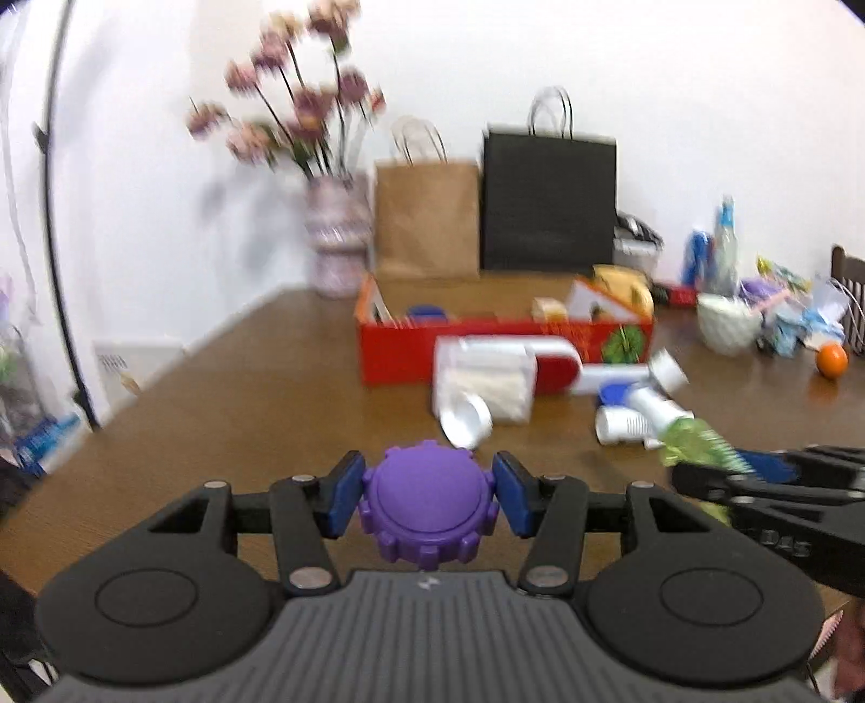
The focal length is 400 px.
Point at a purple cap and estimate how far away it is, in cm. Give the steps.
Pixel: (427, 506)
Edges: (361, 519), (493, 492)
Apparent size = sqrt((493 - 361)**2 + (519 - 492)**2) = 135 px
Real size ~ 4.5 cm
Depth = focal length * real size / apparent size = 400 * 4.5 / 135 = 13.3 cm
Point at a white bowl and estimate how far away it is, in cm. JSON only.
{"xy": [731, 325], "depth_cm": 47.7}
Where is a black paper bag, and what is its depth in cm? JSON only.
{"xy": [547, 208], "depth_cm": 68.4}
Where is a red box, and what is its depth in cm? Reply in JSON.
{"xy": [493, 303], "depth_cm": 62.2}
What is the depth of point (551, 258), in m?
0.72
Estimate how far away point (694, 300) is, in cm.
73.7
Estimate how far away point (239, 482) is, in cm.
26.9
